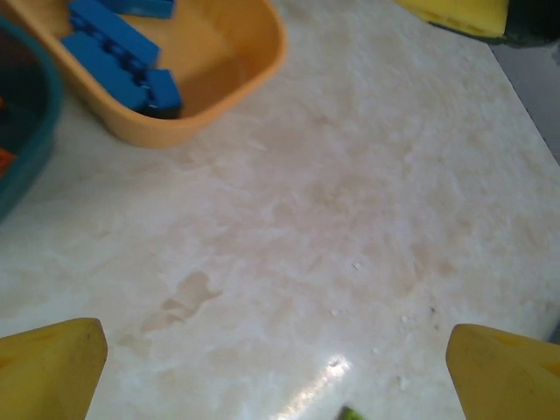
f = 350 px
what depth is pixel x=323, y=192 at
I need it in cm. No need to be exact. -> Pixel x=323, y=192 sits about 34 cm away.
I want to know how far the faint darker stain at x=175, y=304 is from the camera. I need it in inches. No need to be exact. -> The faint darker stain at x=175, y=304 sits about 10 in away.
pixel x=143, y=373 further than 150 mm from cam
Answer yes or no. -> yes
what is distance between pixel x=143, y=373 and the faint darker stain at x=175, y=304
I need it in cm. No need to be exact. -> The distance is about 5 cm.
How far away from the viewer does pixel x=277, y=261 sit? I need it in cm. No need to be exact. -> Depth: 30 cm.
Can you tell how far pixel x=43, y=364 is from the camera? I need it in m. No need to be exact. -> Approximately 0.07 m.
